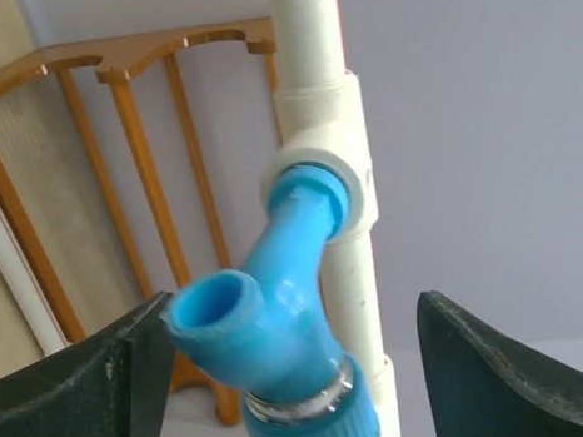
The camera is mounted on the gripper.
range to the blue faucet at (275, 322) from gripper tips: 1.1in
